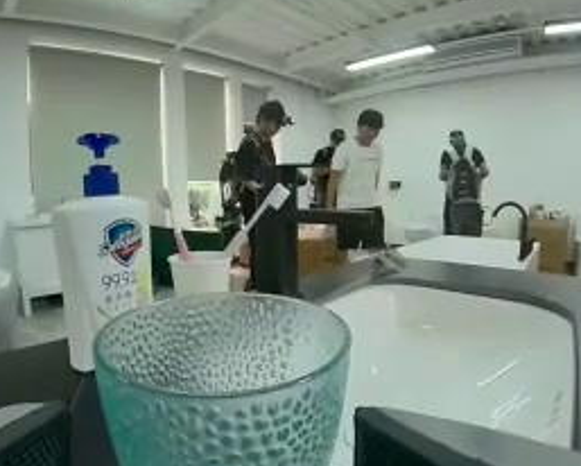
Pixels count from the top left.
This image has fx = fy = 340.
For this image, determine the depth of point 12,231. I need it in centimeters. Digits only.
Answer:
243.6
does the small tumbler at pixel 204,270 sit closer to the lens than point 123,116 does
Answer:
Yes.
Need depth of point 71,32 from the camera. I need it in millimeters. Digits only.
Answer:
2668
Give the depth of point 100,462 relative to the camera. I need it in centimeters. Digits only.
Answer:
14.4
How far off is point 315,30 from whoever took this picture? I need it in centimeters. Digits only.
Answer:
389.1
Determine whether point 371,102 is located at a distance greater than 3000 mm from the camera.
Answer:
Yes.
